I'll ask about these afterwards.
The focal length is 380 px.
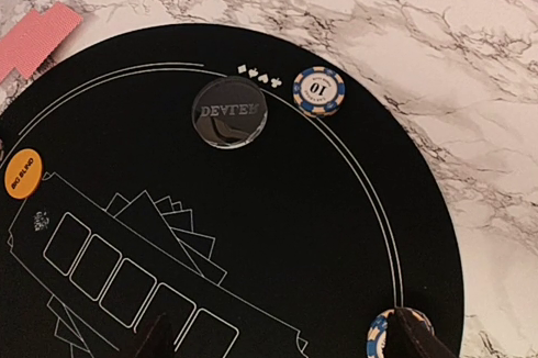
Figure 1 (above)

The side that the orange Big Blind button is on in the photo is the left.
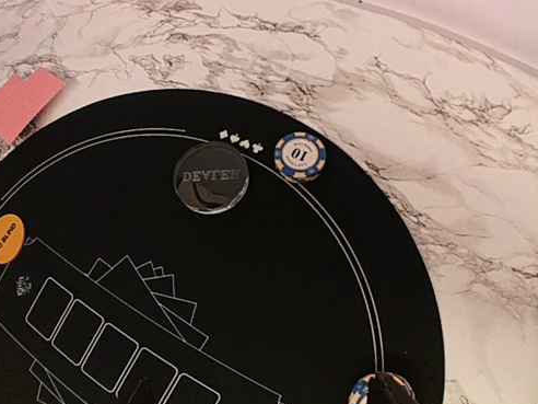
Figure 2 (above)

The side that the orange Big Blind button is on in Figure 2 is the left.
